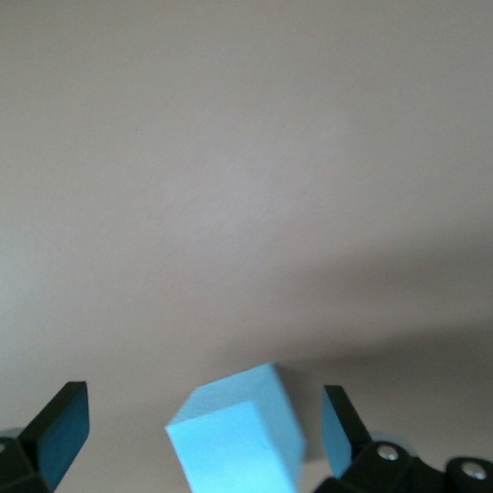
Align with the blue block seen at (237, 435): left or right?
right
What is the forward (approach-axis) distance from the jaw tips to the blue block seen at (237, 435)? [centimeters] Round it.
roughly 4 centimetres
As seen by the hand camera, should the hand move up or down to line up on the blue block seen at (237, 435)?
down
